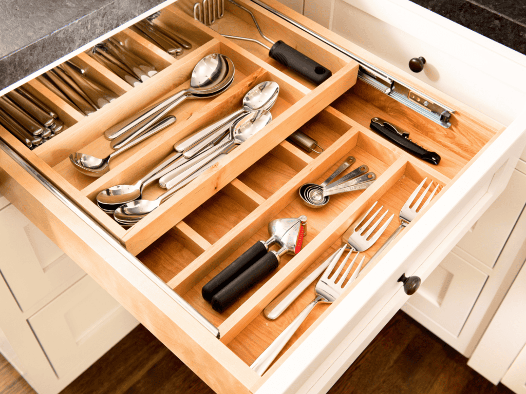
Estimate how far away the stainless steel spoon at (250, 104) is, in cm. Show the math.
Edge pixels: (184, 156), (279, 86)
Real span across the view ~ 22.5 cm
Apparent span = sqrt((279 - 184)**2 + (156 - 86)**2) = 118 px
Focal length ~ 500 px
Depth = focal length * real span / apparent span = 500 * 22.5 / 118 = 95.3 cm
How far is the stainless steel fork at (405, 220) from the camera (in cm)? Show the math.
Edge pixels: (431, 186), (367, 264)
Real span across the view ~ 17.4 cm
Apparent span = sqrt((431 - 367)**2 + (264 - 186)**2) = 101 px
Depth = focal length * real span / apparent span = 500 * 17.4 / 101 = 86.1 cm
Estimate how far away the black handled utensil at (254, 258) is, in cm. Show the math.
Edge pixels: (212, 306), (305, 216)
Real span across the view ~ 20.4 cm
Apparent span = sqrt((305 - 212)**2 + (306 - 216)**2) = 129 px
Depth = focal length * real span / apparent span = 500 * 20.4 / 129 = 79.1 cm
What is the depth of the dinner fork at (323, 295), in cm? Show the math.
Edge pixels: (354, 249), (259, 375)
Real span across the view ~ 24.2 cm
Apparent span = sqrt((354 - 259)**2 + (375 - 249)**2) = 158 px
Depth = focal length * real span / apparent span = 500 * 24.2 / 158 = 76.6 cm
